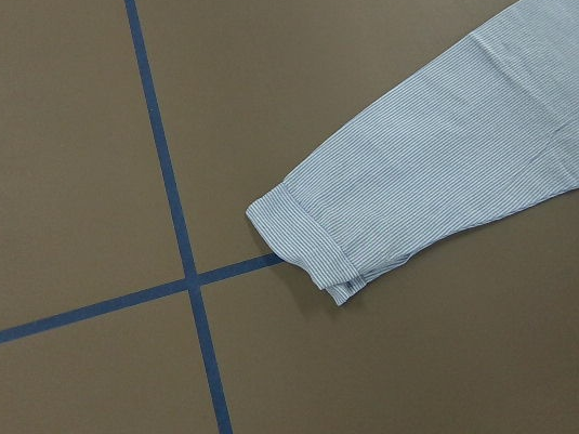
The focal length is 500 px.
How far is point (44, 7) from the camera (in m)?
0.499
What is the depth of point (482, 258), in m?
0.434
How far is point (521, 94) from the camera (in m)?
0.481
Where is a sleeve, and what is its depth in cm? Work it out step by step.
Pixel: (533, 108)
Opposite edges: (439, 57), (533, 203)
Size in the image = sqrt((533 - 439)**2 + (203 - 57)**2) = 174 px
Actual size ~ 16.4 cm
Depth = focal length * actual size / size in the image = 500 * 16.4 / 174 = 47.1 cm
